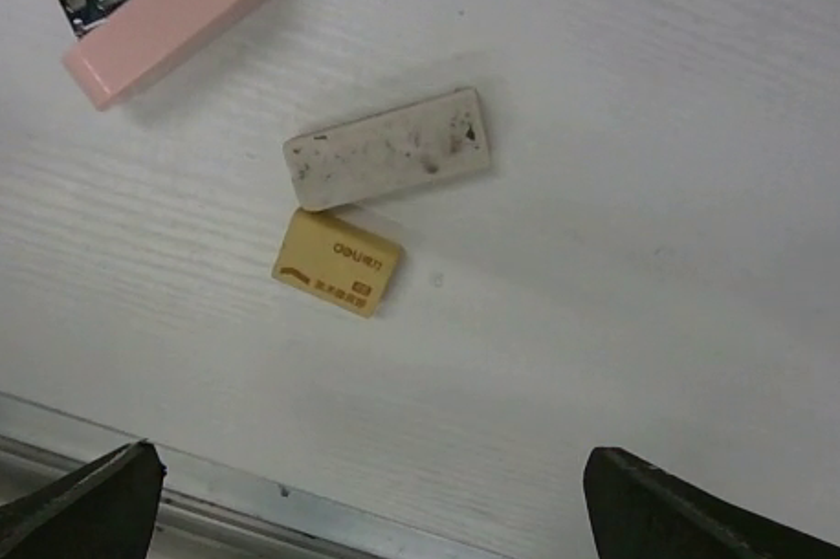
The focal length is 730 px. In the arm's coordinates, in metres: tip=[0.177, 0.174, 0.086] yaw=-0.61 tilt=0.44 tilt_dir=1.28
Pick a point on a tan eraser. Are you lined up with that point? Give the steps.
Tan eraser: pixel (338, 263)
Where the gripper would land: (410, 314)
Offset right in the image ≈ -0.020 m
Offset up in the image ≈ 0.019 m
Image right, in the arm's axes = (cos(yaw), sin(yaw)) = (cos(-0.61), sin(-0.61)) = (0.820, -0.573)
Image up, in the arm's axes = (-sin(yaw), cos(yaw)) = (0.573, 0.820)
Move = offset right × image right + offset up × image up = -0.020 × (0.820, -0.573) + 0.019 × (0.573, 0.820) = (-0.006, 0.027) m
Goal = tip + move = (0.177, 0.174) + (-0.006, 0.027) = (0.171, 0.201) m
Distance to move = √((-0.006)² + 0.027²) = 0.028 m
Lined up (within 0.02 m)? 0.028 ≥ 0.02, so no
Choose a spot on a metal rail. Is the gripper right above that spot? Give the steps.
Metal rail: pixel (246, 497)
Where the gripper would land: (410, 314)
Offset right in the image ≈ -0.063 m
Offset up in the image ≈ -0.082 m
Image right, in the arm's axes = (cos(yaw), sin(yaw)) = (cos(-0.61), sin(-0.61)) = (0.820, -0.573)
Image up, in the arm's axes = (-sin(yaw), cos(yaw)) = (0.573, 0.820)
Move = offset right × image right + offset up × image up = -0.063 × (0.820, -0.573) + (-0.082) × (0.573, 0.820) = (-0.099, -0.031) m
Goal = tip + move = (0.177, 0.174) + (-0.099, -0.031) = (0.078, 0.143) m
Distance to move = √((-0.099)² + (-0.031)²) = 0.104 m
Lined up (within 0.02 m)? 0.104 ≥ 0.02, so no
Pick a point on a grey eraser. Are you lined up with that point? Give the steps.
Grey eraser: pixel (389, 147)
Where the gripper would land: (410, 314)
Offset right in the image ≈ -0.004 m
Offset up in the image ≈ 0.052 m
Image right, in the arm's axes = (cos(yaw), sin(yaw)) = (cos(-0.61), sin(-0.61)) = (0.820, -0.573)
Image up, in the arm's axes = (-sin(yaw), cos(yaw)) = (0.573, 0.820)
Move = offset right × image right + offset up × image up = -0.004 × (0.820, -0.573) + 0.052 × (0.573, 0.820) = (0.027, 0.045) m
Goal = tip + move = (0.177, 0.174) + (0.027, 0.045) = (0.204, 0.219) m
Distance to move = √(0.027² + 0.045²) = 0.052 m
Lined up (within 0.02 m)? 0.052 ≥ 0.02, so no
